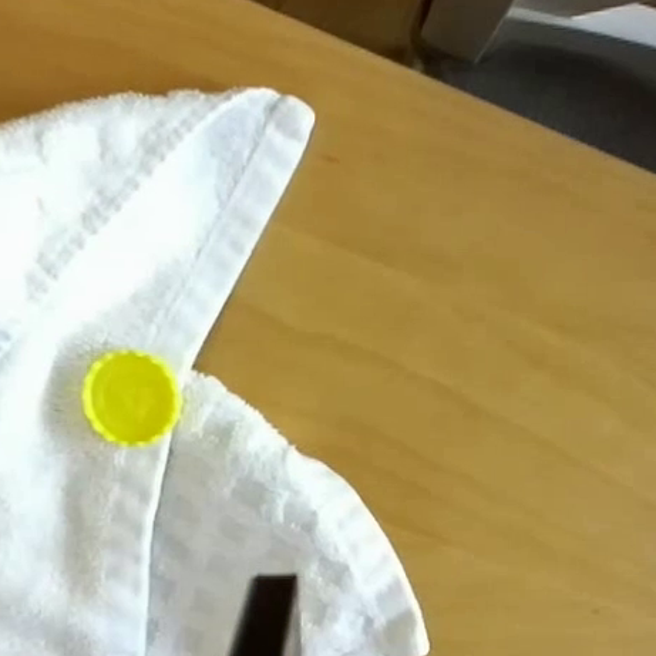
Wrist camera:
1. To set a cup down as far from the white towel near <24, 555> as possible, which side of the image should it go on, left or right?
Right
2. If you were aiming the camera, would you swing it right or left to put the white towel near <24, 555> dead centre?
Left
